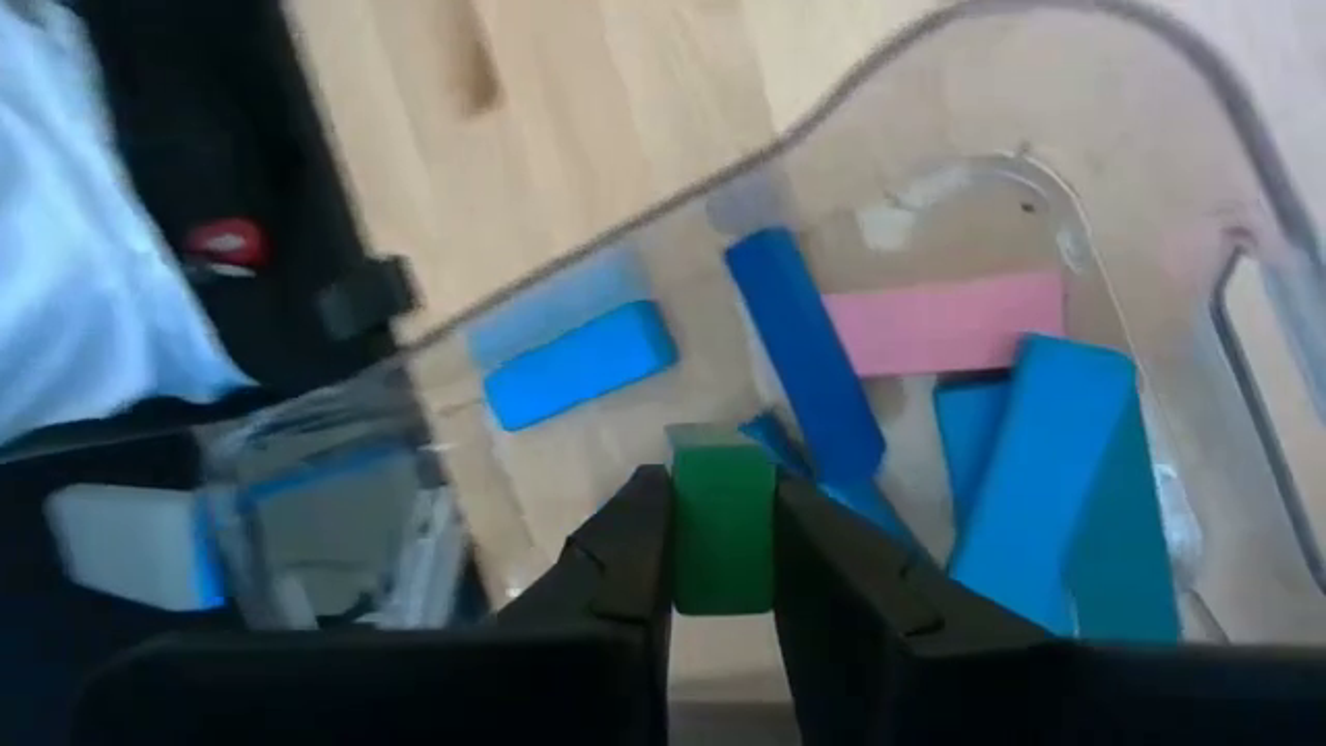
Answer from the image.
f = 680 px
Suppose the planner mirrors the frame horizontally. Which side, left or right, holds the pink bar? left
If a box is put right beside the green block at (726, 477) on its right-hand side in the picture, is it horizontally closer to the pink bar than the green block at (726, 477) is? yes
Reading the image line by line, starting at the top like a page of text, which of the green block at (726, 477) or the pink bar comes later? the green block
